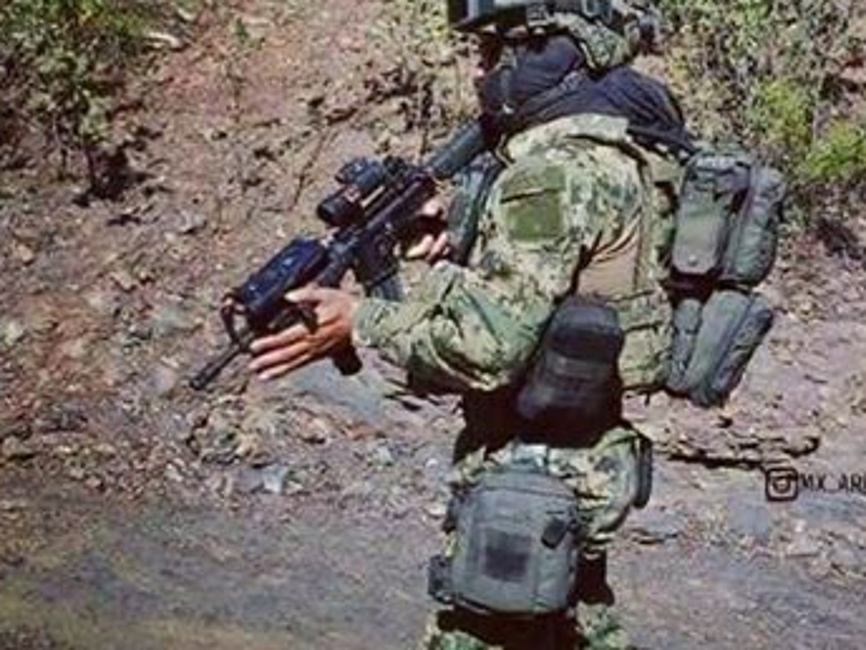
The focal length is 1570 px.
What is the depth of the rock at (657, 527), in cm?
592.6
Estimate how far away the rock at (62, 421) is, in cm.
633.6
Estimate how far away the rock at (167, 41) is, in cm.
863.3
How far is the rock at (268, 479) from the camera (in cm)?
612.5
